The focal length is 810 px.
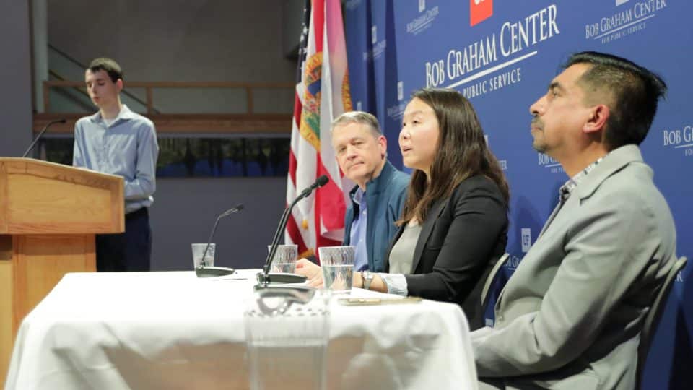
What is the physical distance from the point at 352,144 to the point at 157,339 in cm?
204

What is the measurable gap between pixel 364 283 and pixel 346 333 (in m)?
0.78

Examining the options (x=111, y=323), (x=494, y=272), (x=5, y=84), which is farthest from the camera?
(x=5, y=84)

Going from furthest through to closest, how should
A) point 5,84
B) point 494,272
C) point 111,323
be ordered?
point 5,84, point 494,272, point 111,323

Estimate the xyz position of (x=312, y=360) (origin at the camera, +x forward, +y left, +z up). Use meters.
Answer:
(1.31, 0.06, -0.27)

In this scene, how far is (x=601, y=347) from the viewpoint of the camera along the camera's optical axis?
5.79 feet

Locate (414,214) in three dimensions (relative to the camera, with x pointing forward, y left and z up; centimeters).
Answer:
(279, -23, -7)

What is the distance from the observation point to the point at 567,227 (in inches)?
70.7

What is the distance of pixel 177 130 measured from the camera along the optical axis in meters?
8.00

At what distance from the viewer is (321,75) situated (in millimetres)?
5062

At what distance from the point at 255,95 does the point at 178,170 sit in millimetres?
3544

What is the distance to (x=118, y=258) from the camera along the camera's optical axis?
4.31m

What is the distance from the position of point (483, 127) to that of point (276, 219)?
468cm

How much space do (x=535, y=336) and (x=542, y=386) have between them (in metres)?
0.12

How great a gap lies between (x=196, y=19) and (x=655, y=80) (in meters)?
9.60

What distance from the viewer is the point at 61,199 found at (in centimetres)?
347

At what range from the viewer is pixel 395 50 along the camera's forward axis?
488 centimetres

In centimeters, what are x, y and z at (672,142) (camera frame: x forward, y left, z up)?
(239, -96, 15)

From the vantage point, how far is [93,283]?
2.17 meters

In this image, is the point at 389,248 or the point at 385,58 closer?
the point at 389,248

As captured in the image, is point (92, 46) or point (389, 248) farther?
point (92, 46)

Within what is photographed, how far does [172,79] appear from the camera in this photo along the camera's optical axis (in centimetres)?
1092

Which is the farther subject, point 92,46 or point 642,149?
point 92,46
